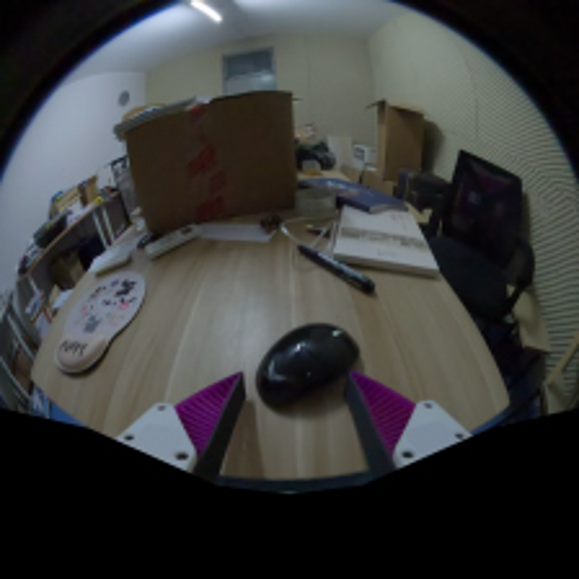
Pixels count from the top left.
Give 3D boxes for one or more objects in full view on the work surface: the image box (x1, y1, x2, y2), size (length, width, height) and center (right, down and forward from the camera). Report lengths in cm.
1. black computer mouse: [256, 323, 359, 406], [9.9, 5.5, 3.4], [1.4, 6.8, 20.0] cm

